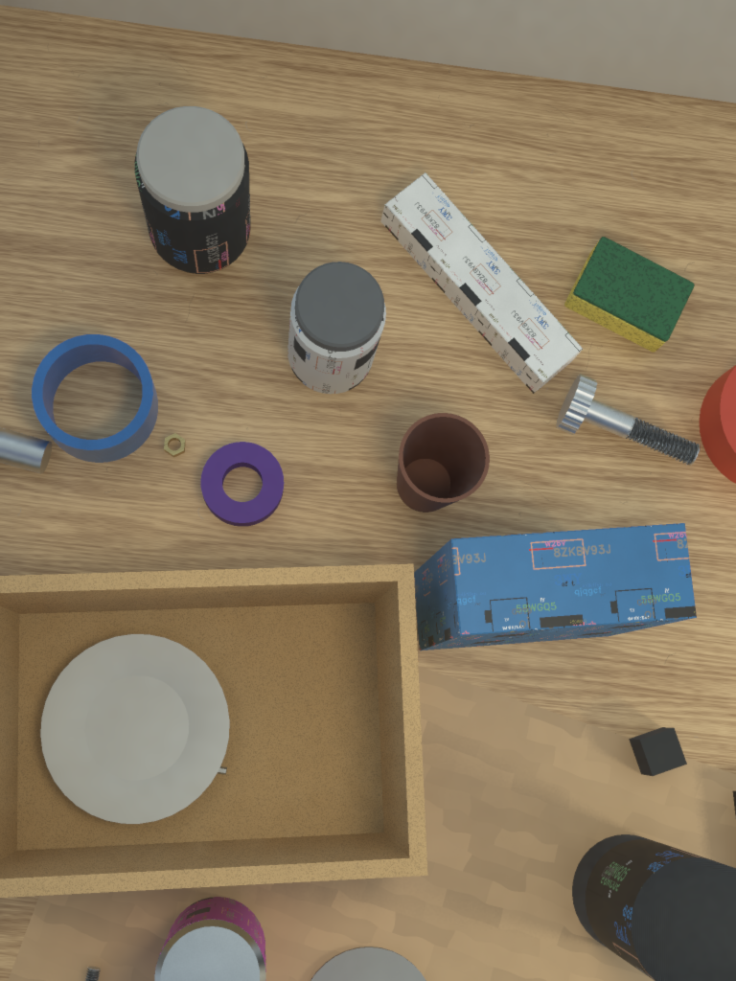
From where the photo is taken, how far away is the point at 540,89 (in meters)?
1.071

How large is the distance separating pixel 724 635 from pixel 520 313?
311mm

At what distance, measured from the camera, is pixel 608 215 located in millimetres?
1055

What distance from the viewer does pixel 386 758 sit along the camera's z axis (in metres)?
0.910

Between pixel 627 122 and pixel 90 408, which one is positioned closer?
pixel 90 408

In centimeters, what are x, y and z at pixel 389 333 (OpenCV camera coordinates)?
(1.8, -13.1, 101.9)

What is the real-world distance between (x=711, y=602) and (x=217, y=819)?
0.434 meters

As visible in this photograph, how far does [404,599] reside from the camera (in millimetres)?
809

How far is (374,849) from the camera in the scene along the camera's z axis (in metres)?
0.836

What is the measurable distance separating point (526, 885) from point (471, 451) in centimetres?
34.0

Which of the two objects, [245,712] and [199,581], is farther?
[245,712]

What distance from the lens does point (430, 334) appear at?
102.2 cm

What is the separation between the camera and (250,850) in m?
0.860

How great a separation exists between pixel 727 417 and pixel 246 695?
0.443 metres

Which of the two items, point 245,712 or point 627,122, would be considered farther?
point 627,122

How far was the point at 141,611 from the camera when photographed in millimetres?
958

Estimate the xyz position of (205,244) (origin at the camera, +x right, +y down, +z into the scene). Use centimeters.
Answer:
(-12.6, -19.1, 94.8)
